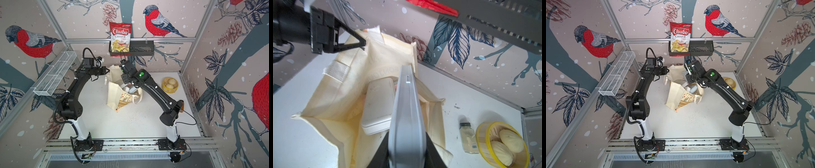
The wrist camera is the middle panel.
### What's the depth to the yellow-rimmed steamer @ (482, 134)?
40.5 centimeters

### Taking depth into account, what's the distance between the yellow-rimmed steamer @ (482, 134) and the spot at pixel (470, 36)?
39.5 centimeters

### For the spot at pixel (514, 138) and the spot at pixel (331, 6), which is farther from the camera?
the spot at pixel (331, 6)

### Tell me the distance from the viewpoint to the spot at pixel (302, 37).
15.8 centimeters

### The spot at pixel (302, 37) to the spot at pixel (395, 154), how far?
22.5 centimeters

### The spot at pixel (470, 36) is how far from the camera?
39.3 centimeters

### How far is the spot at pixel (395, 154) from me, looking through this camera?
6.5 centimeters

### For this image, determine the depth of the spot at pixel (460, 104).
49.0 centimeters

